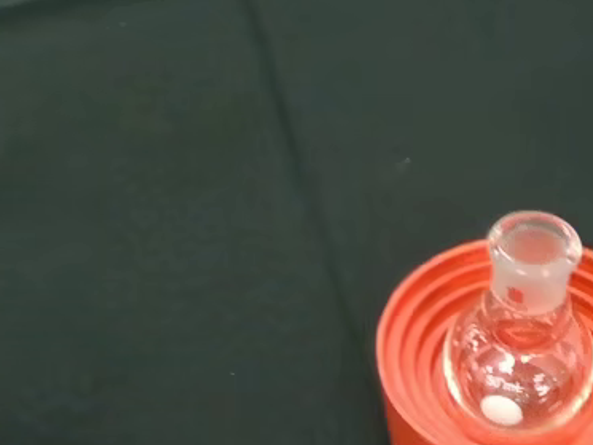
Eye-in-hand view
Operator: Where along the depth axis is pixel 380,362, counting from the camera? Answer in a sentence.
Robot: Pixel 380,362 lies at roughly 12.5 inches from the camera.
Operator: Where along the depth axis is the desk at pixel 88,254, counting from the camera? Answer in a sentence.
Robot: The desk at pixel 88,254 lies at roughly 17.4 inches from the camera.
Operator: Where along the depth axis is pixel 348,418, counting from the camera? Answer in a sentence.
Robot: Pixel 348,418 lies at roughly 14.3 inches from the camera.
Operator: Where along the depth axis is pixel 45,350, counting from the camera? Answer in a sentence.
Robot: Pixel 45,350 lies at roughly 16.1 inches from the camera.
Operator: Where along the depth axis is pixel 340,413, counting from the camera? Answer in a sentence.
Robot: Pixel 340,413 lies at roughly 14.4 inches from the camera.
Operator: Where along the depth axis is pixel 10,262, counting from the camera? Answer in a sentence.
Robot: Pixel 10,262 lies at roughly 17.5 inches from the camera.
